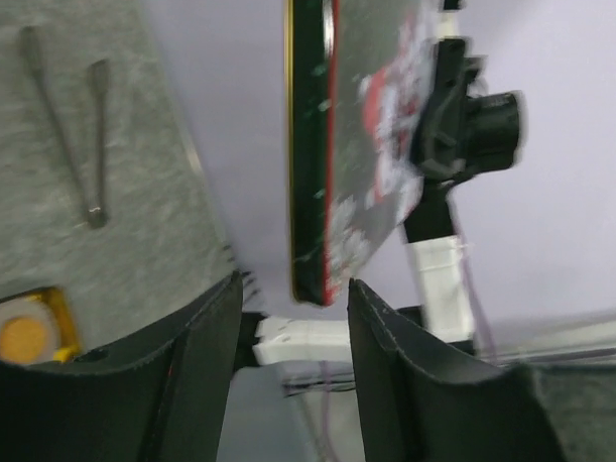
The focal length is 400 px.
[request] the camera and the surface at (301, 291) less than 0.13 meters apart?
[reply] no
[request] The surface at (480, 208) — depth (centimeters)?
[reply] About 78.9 centimeters.
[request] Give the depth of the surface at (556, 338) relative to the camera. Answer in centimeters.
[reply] Looks like 81.4 centimeters.
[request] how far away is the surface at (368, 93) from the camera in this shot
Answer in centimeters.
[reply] The camera is 16.9 centimeters from the surface at (368, 93).
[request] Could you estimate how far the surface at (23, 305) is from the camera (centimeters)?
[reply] About 43.6 centimeters.
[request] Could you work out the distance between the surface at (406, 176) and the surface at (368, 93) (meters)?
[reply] Best guess: 0.095 meters.
